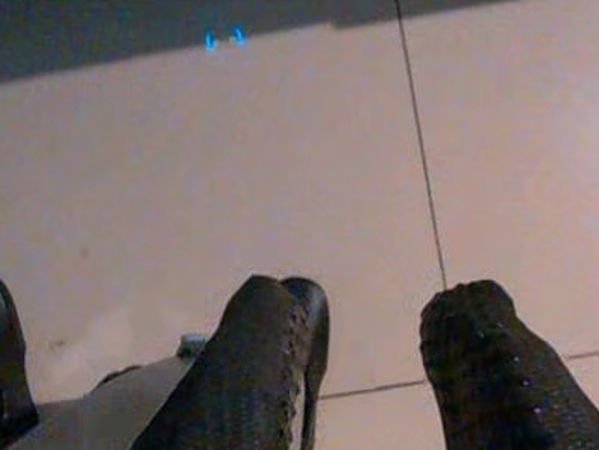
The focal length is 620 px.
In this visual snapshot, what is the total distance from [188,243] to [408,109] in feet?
0.870

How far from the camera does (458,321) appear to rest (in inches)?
3.39

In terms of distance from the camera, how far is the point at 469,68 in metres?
0.614

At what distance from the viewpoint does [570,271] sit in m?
0.603

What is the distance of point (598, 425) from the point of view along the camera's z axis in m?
0.065

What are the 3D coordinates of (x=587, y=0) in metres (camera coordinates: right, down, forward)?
(0.290, -0.226, 0.608)

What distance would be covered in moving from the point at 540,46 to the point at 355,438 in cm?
44.0

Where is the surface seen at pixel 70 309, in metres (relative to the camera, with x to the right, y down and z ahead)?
(-0.240, 0.090, 0.642)

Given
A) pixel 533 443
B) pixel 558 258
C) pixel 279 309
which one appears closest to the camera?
pixel 533 443

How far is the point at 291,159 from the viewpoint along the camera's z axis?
0.630 m

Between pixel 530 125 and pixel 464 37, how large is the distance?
0.110 m

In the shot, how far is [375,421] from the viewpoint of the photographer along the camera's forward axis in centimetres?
61.0

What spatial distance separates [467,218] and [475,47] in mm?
173

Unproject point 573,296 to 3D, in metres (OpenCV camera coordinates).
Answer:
(0.281, 0.073, 0.603)

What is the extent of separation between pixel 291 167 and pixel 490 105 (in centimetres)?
21.1

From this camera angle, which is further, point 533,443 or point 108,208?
point 108,208

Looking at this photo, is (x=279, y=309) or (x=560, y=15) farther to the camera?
(x=560, y=15)

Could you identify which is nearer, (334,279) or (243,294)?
(243,294)

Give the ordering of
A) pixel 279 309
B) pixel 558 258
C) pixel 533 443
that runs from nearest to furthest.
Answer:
pixel 533 443 → pixel 279 309 → pixel 558 258

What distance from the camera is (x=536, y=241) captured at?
0.606m

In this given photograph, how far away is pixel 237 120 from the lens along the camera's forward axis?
63.7 cm

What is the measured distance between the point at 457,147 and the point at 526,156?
0.232ft

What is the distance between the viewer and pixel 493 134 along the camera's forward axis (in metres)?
0.611
